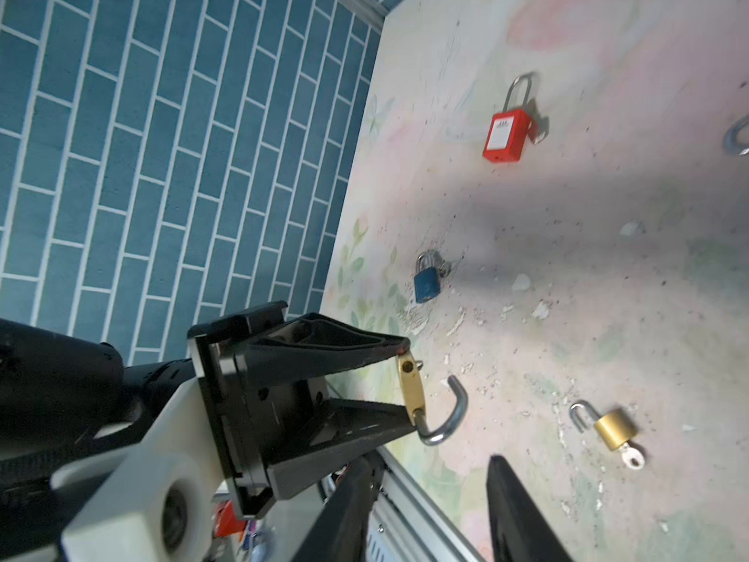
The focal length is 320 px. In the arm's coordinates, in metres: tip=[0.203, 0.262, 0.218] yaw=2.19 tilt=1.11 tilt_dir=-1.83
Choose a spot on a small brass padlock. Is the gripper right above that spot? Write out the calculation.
Small brass padlock: at (614, 425)
Going straight down, the gripper lands at: (664, 425)
Offset right in the image ≈ -0.028 m
Offset up in the image ≈ -0.002 m
Image right, in the arm's axes = (cos(yaw), sin(yaw)) = (cos(2.19), sin(2.19)) = (-0.580, 0.814)
Image up, in the arm's axes = (-sin(yaw), cos(yaw)) = (-0.814, -0.580)
Move = offset right · image right + offset up · image up = -0.028 · (-0.580, 0.814) + (-0.002) · (-0.814, -0.580) = (0.018, -0.022) m
Target = tip + move = (0.203, 0.262) + (0.018, -0.022) = (0.221, 0.240) m
Length of the move = √(0.018² + (-0.022)²) = 0.028 m
Lined up (within 0.02 m)? 0.028 ≥ 0.02, so no
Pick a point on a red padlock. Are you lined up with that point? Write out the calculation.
Red padlock: at (512, 123)
Going straight down, the gripper lands at: (664, 425)
Offset right in the image ≈ -0.074 m
Offset up in the image ≈ 0.273 m
Image right, in the arm's axes = (cos(yaw), sin(yaw)) = (cos(2.19), sin(2.19)) = (-0.580, 0.814)
Image up, in the arm's axes = (-sin(yaw), cos(yaw)) = (-0.814, -0.580)
Move = offset right · image right + offset up · image up = -0.074 · (-0.580, 0.814) + 0.273 · (-0.814, -0.580) = (-0.179, -0.219) m
Target = tip + move = (0.203, 0.262) + (-0.179, -0.219) = (0.024, 0.043) m
Length of the move = √((-0.179)² + (-0.219)²) = 0.283 m
Lined up (within 0.02 m)? 0.283 ≥ 0.02, so no
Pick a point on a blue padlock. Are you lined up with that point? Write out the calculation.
Blue padlock: at (429, 264)
Going straight down, the gripper lands at: (664, 425)
Offset right in the image ≈ -0.229 m
Offset up in the image ≈ 0.174 m
Image right, in the arm's axes = (cos(yaw), sin(yaw)) = (cos(2.19), sin(2.19)) = (-0.580, 0.814)
Image up, in the arm's axes = (-sin(yaw), cos(yaw)) = (-0.814, -0.580)
Move = offset right · image right + offset up · image up = -0.229 · (-0.580, 0.814) + 0.174 · (-0.814, -0.580) = (-0.009, -0.287) m
Target = tip + move = (0.203, 0.262) + (-0.009, -0.287) = (0.194, -0.025) m
Length of the move = √((-0.009)² + (-0.287)²) = 0.287 m
Lined up (within 0.02 m)? 0.287 ≥ 0.02, so no
